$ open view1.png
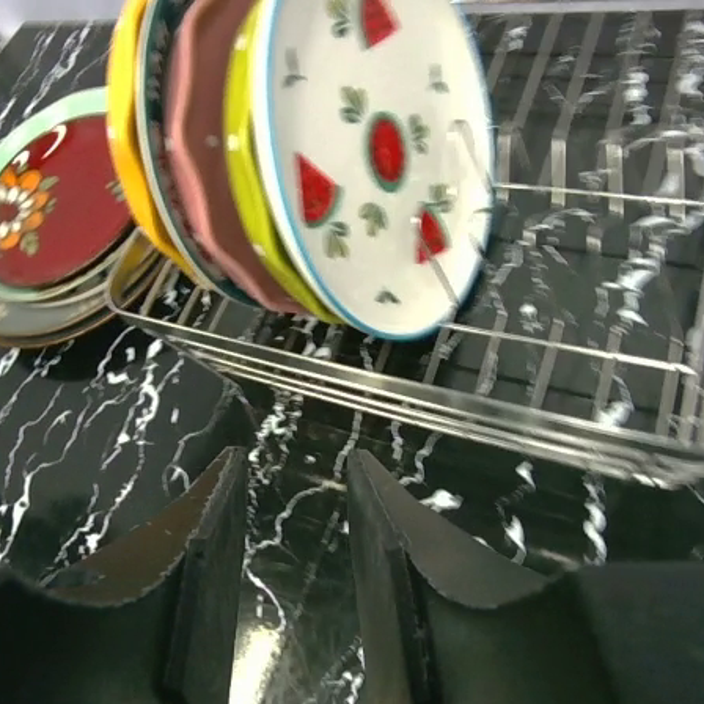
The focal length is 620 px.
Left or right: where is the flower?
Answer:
left
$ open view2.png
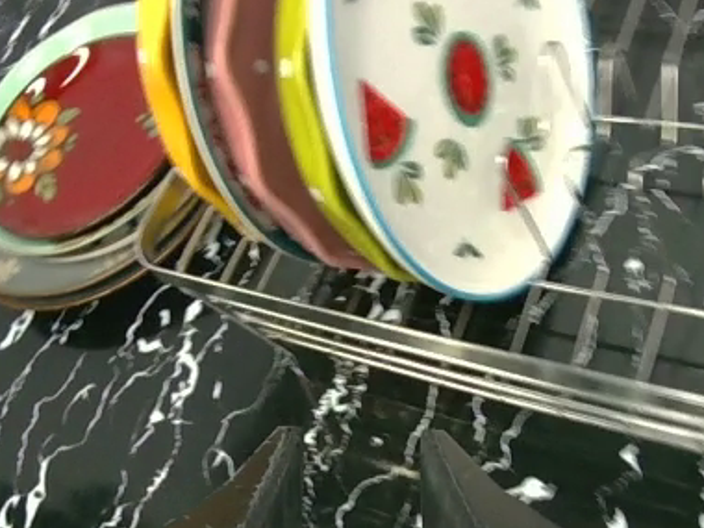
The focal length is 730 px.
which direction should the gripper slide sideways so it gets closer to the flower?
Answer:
left
